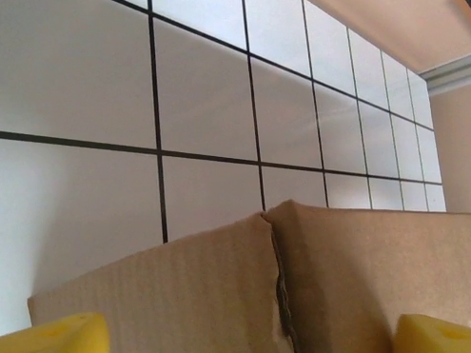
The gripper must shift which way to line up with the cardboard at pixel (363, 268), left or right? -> For the cardboard at pixel (363, 268), it's right.
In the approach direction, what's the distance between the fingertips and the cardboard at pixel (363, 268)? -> Something like 1.2 cm.
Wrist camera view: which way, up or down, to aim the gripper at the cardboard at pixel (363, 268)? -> Looks like up.
